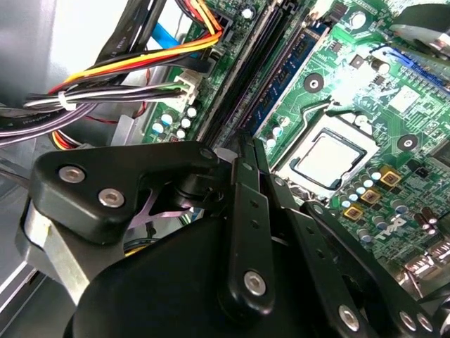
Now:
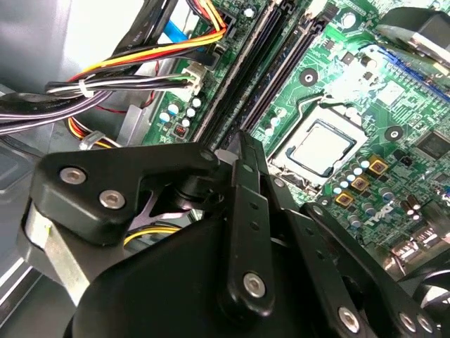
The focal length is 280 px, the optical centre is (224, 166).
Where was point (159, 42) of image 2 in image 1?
[147, 48]
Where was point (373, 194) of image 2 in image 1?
[384, 207]
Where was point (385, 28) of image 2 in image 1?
[403, 28]
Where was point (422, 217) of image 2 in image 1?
[438, 231]
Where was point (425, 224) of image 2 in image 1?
[441, 238]
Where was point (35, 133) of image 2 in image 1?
[16, 149]
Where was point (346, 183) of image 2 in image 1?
[355, 196]
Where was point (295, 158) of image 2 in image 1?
[300, 170]
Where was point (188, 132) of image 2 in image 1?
hidden
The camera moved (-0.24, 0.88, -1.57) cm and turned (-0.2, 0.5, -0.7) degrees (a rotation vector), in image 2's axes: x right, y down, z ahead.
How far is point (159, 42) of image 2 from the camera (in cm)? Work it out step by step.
In image 1: (147, 48)
Lens distortion: small
Corrected for the turn = (147, 48) rotated by (0.2, -0.5, 0.7) degrees = (146, 46)
Shift in x = 146 - 159 = -13 px
Pixels from centre = 146 - 224 = -78 px
Depth = (focal length × move right - pixels from centre × move ahead) / shift = (280 × (-0.24) - (-78) × (-1.57)) / (-13) = (-67.2 - 122.46) / (-13) = -189.66 / (-13) = 14.6 cm
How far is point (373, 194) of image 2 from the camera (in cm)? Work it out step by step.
In image 1: (384, 207)
Lens distortion: small
Corrected for the turn = (384, 207) rotated by (0.2, -0.5, 0.7) degrees = (380, 208)
Shift in y = 208 - 194 = 14 px
Pixels from centre = 208 - 166 = 42 px
Depth = (focal length × move down - pixels from centre × move ahead) / shift = (280 × 0.88 - 42 × (-1.57)) / 14 = (246.4 - (-65.94)) / 14 = 312.34 / 14 = 22.3 cm
